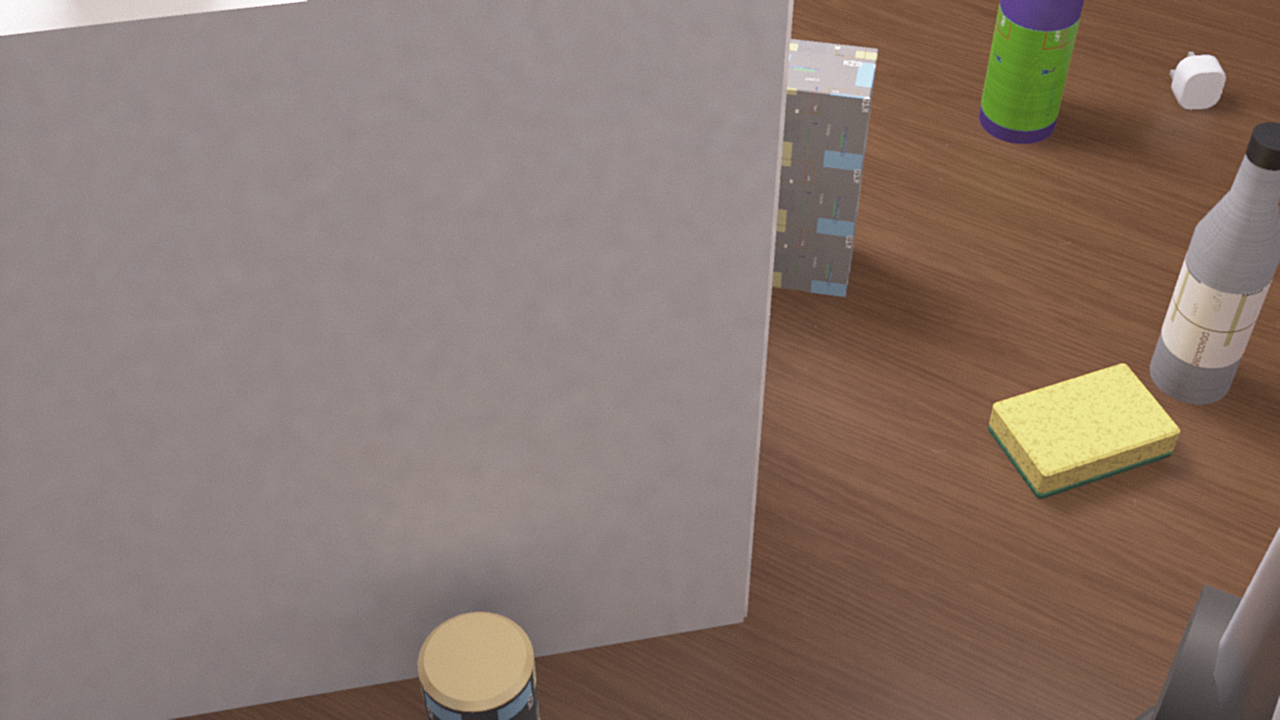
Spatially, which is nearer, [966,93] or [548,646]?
[548,646]

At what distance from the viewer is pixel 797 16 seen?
5.063ft

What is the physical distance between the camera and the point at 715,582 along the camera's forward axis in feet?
3.356

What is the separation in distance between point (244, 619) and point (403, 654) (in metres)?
0.109

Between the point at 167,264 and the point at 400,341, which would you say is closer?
the point at 167,264

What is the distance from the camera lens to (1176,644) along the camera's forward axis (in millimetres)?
1048

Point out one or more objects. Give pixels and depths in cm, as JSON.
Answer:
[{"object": "plug", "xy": [1198, 82], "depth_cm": 141.6}, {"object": "bottle", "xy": [1223, 280], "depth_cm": 110.5}]

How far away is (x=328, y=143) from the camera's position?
28.18 inches

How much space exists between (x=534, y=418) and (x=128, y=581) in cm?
25.4

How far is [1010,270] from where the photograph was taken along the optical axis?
4.250ft

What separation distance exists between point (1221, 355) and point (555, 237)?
1.960ft

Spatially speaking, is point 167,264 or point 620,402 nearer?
point 167,264

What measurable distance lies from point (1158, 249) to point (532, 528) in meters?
0.642

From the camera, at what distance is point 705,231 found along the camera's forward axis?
2.623 feet

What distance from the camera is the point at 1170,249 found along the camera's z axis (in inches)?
51.63

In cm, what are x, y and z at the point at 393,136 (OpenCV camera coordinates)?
(-11.2, -10.1, 72.0)

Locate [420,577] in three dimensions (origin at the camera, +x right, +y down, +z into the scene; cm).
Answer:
(-13.2, 13.1, 95.9)

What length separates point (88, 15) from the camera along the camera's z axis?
65.5 cm
